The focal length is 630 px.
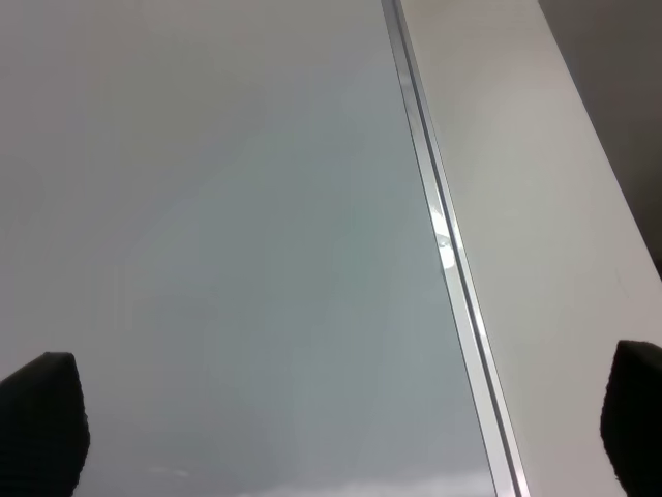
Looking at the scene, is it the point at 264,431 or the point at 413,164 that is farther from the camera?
the point at 413,164

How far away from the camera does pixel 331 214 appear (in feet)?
1.543

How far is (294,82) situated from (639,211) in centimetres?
76.9

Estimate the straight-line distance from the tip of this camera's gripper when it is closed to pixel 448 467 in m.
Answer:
0.271

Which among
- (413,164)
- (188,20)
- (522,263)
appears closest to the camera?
(522,263)

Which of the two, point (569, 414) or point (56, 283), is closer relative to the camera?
point (569, 414)

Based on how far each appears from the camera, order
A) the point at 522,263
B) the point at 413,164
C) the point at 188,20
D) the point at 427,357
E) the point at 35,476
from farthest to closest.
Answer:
the point at 188,20 → the point at 413,164 → the point at 522,263 → the point at 427,357 → the point at 35,476

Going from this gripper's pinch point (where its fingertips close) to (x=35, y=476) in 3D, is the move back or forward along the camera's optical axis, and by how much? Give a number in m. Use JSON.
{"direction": "back", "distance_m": 0.019}

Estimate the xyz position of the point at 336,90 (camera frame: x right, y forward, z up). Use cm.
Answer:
(0.3, 54.7, 13.7)

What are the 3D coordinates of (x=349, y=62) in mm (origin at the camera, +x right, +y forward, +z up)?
(14, 568, 168)

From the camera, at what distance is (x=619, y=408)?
0.117 meters

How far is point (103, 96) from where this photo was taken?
1.768 feet

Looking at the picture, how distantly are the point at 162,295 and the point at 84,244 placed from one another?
0.244 feet

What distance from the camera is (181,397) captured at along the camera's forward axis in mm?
389

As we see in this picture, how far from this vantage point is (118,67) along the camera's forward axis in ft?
1.839

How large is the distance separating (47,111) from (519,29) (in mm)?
424

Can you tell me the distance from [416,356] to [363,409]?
4.9 cm

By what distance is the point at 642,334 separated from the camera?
0.410 metres

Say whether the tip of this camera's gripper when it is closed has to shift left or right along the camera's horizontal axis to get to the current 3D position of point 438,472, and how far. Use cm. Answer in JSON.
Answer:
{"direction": "right", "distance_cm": 5.7}

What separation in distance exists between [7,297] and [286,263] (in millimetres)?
187

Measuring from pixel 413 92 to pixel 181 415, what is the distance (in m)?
0.326

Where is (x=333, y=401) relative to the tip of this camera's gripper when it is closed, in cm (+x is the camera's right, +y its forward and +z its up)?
(-0.2, 26.8, -6.3)

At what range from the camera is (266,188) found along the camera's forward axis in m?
0.484

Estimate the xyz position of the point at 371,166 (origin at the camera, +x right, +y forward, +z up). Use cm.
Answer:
(3.0, 49.7, 6.6)

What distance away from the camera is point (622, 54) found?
765 millimetres

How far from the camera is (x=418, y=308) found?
0.426 meters

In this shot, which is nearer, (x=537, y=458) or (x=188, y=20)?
(x=537, y=458)
